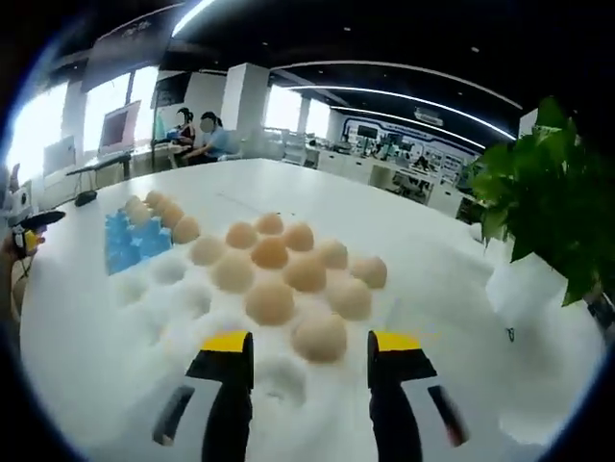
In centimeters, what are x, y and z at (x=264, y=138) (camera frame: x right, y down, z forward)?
(-50.5, -110.9, 201.7)

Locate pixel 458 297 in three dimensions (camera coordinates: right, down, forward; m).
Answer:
(0.312, 0.125, 0.330)

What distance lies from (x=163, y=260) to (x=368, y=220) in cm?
58.1

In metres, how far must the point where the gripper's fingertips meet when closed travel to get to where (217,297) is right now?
0.12

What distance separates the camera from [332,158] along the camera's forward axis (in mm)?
2738

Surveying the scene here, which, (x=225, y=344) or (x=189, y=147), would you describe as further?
(x=189, y=147)

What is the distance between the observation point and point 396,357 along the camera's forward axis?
0.07 meters

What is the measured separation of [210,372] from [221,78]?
580.6cm

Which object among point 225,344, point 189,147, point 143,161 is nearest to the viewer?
point 225,344

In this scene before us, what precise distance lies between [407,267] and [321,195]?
1.593 ft

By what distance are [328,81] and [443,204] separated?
11.807 ft

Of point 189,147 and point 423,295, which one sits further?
point 189,147

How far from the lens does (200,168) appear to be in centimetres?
86.0

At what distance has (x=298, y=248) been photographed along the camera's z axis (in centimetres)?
28.4

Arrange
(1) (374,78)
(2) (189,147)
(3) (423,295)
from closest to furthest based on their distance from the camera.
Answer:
(3) (423,295), (2) (189,147), (1) (374,78)

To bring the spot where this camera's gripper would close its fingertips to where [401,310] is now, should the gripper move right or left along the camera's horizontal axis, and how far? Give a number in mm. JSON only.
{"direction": "right", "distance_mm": 127}

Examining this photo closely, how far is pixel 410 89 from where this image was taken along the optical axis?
106.70 inches

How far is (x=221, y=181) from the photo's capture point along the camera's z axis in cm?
70.4

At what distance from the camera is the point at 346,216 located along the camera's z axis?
635mm

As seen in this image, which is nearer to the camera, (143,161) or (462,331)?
(462,331)

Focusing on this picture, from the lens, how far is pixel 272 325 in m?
0.17

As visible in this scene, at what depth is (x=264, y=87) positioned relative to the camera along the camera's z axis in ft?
12.04

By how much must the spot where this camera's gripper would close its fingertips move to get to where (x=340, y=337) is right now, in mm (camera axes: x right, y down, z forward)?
(16, 34, 39)

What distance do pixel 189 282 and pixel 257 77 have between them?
16.117ft

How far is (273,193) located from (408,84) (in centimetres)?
376.9

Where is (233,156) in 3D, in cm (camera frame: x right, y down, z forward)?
(-87.3, -93.5, 207.2)

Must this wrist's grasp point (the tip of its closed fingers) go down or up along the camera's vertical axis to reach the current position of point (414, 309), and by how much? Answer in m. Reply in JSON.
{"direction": "down", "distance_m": 0.058}
